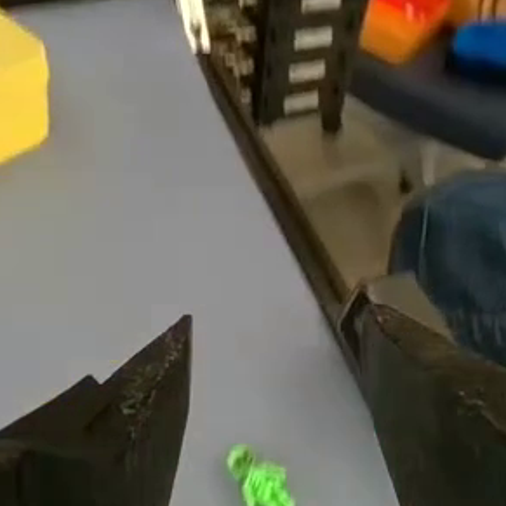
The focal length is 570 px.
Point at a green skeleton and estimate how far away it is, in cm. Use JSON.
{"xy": [263, 477], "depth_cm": 23.9}
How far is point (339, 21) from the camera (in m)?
0.61
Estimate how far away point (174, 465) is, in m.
0.09
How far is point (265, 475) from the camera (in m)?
0.24
